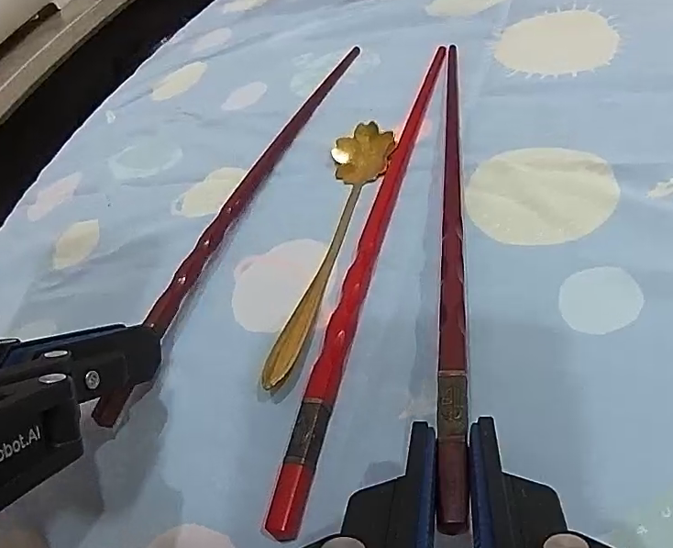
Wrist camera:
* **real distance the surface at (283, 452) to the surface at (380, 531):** 7.9 cm
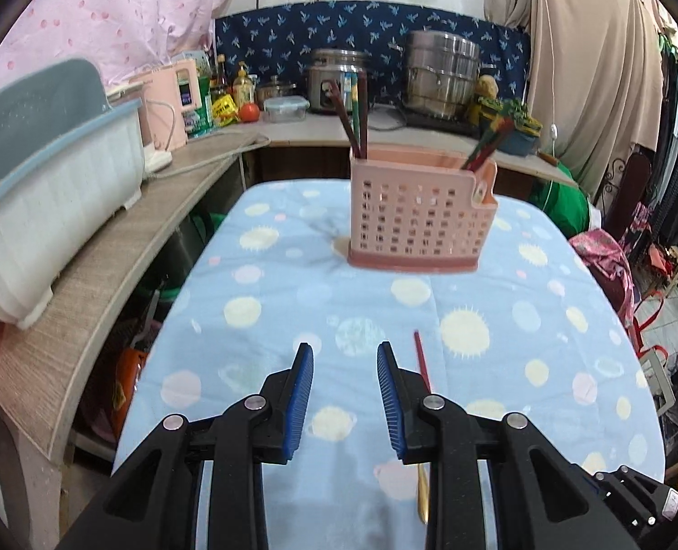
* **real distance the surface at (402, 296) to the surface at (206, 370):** 23.7 cm
